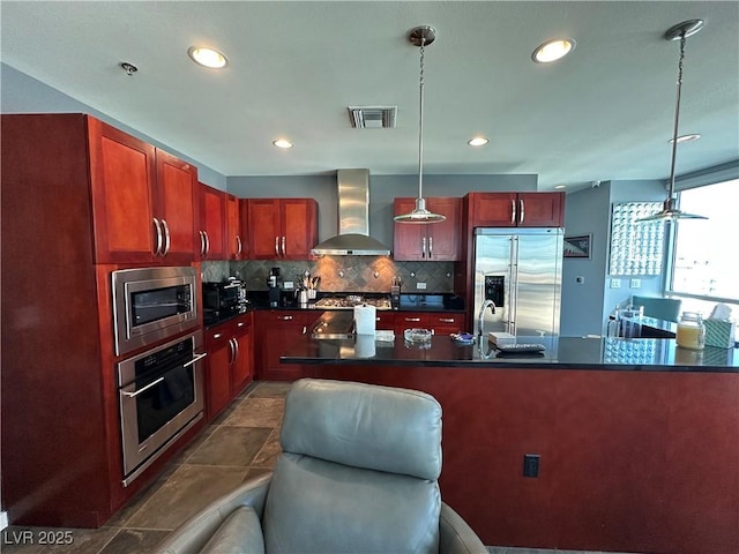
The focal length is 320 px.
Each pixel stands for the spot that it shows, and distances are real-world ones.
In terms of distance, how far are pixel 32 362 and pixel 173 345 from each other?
2.32 feet

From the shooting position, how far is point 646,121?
8.64 ft

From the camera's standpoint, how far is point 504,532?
1.71 metres

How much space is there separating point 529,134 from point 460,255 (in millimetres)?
1569

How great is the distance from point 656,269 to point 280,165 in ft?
17.9

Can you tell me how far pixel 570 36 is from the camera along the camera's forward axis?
1615 mm

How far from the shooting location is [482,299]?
369cm

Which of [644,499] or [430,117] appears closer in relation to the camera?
[644,499]

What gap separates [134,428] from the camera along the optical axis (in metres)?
1.94

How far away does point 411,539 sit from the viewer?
1.04m

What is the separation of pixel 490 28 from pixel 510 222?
246 cm

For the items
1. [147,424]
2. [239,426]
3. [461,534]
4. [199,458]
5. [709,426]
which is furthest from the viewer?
[239,426]

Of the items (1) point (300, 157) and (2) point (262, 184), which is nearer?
(1) point (300, 157)

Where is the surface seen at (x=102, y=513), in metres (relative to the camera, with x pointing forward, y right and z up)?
(1.82, -1.52, -1.35)

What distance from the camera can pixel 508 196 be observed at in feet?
12.1

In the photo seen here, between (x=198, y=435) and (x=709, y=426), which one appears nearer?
(x=709, y=426)

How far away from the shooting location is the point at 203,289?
3.43 metres

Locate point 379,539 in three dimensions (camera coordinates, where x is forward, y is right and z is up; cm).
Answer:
(104, 3, -86)

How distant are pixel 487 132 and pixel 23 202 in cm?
323

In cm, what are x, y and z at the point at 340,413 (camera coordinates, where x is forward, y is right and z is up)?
(114, -11, -49)

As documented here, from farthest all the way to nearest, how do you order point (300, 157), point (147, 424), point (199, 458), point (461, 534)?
point (300, 157) → point (199, 458) → point (147, 424) → point (461, 534)

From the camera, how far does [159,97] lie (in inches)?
87.7

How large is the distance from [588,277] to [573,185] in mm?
1479
